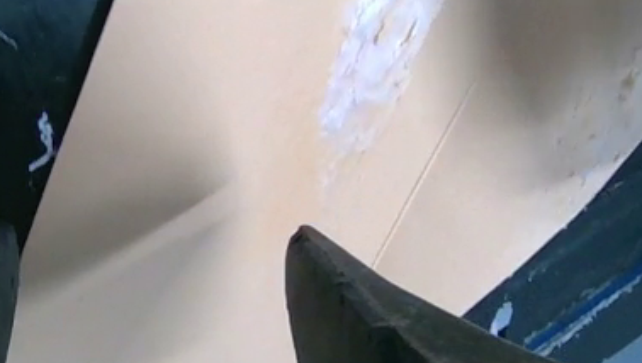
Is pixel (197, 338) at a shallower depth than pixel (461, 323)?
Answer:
no
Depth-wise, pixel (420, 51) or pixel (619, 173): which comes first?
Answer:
pixel (420, 51)
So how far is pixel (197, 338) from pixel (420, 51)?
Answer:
93 millimetres
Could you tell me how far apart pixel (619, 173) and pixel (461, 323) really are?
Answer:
208 millimetres
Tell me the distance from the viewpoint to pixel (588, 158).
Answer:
269 millimetres
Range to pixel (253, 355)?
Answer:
215 millimetres
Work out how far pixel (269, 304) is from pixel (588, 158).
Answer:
127 millimetres
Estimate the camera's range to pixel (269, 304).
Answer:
206 millimetres
